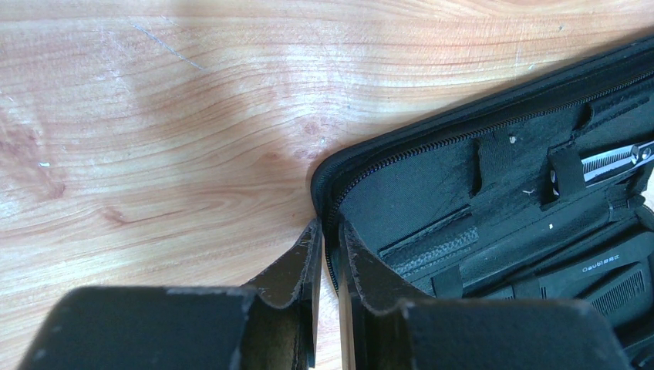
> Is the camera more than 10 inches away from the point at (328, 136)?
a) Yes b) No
b) No
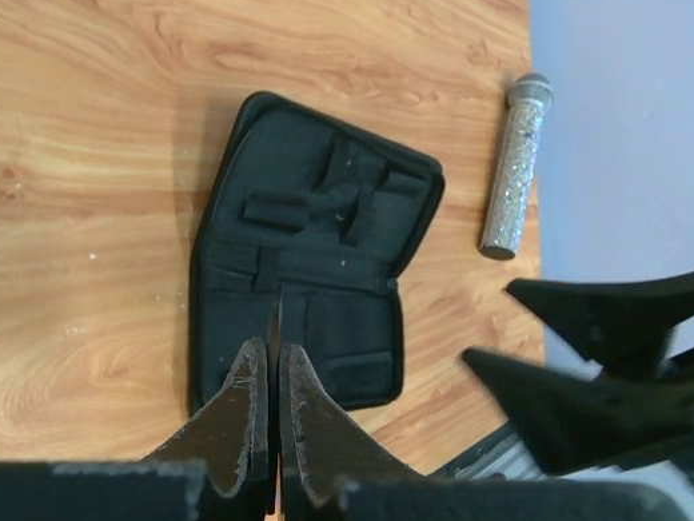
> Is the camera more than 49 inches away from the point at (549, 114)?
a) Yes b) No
b) No
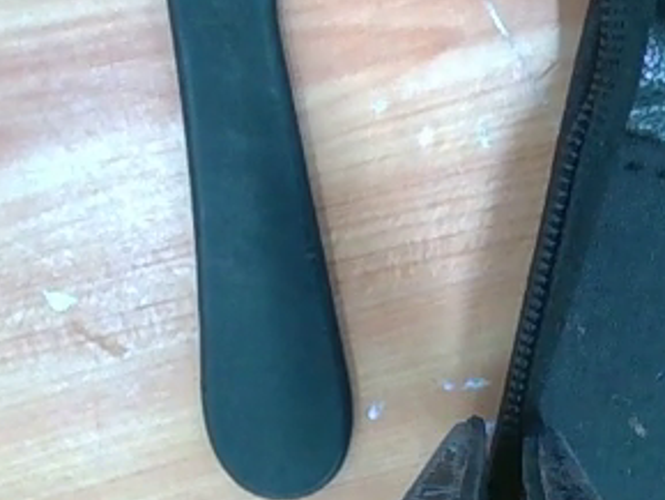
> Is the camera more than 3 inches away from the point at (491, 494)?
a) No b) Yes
b) Yes
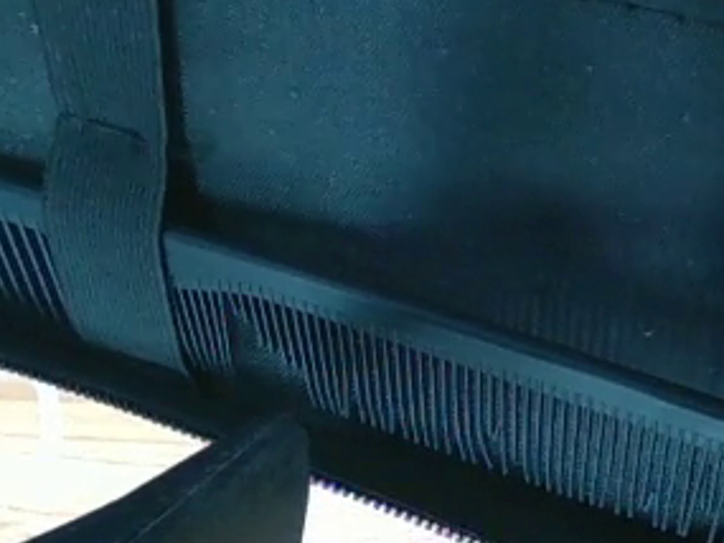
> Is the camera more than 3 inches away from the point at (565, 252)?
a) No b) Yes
b) Yes
